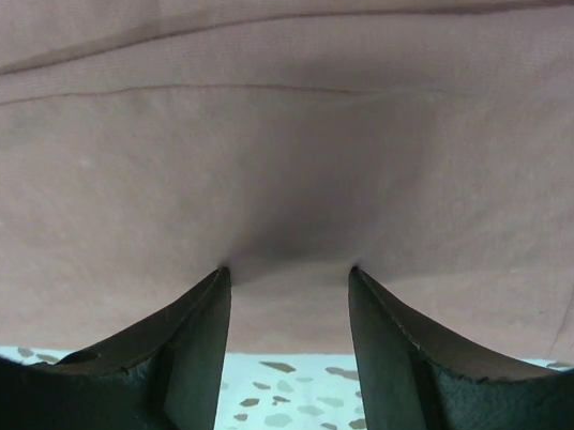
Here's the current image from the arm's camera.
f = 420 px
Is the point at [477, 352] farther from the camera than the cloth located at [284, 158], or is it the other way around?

The cloth located at [284, 158].

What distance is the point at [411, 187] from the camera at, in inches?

5.0in.

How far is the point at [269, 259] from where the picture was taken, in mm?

152mm.

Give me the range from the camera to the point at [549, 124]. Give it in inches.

4.3in.

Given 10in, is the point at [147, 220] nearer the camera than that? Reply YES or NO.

YES.

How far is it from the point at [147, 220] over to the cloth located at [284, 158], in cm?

5.5cm.

